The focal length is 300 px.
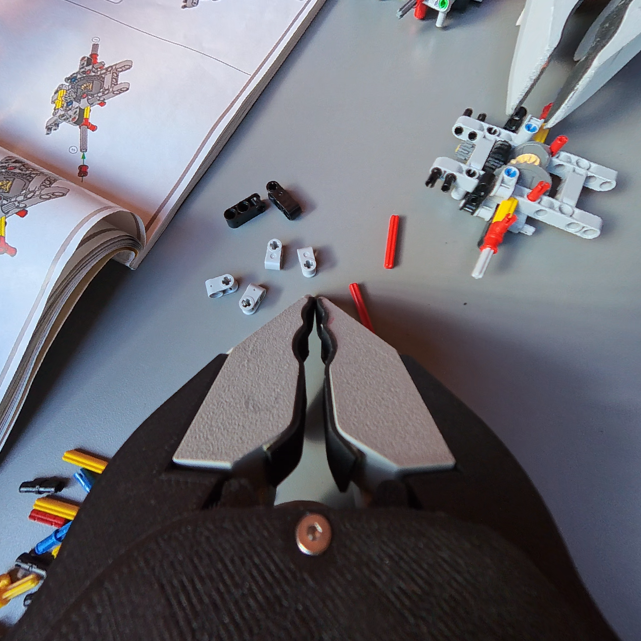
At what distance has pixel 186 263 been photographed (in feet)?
0.525

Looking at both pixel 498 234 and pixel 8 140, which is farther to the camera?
pixel 8 140

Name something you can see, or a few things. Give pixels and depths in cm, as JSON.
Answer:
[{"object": "loose red plastic axle rod", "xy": [359, 305], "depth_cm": 15.1}]

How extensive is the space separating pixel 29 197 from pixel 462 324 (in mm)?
208

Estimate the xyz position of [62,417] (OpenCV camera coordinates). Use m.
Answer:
(-0.123, 0.047, 0.138)

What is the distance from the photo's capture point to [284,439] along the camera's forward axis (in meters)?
0.069

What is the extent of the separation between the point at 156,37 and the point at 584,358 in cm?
31.5

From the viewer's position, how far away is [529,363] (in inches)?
5.85

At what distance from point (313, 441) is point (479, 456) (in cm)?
8.6

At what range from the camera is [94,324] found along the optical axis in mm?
150

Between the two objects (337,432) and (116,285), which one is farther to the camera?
(116,285)

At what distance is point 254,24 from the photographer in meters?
0.199

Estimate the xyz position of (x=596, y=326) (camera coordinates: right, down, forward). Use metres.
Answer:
(0.142, 0.003, 0.154)

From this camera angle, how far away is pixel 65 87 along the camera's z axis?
0.182 m

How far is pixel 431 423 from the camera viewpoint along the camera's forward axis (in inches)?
2.88

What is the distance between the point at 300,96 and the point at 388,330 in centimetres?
15.9

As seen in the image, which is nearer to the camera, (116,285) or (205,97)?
(116,285)

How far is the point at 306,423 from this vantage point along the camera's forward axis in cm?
14.0
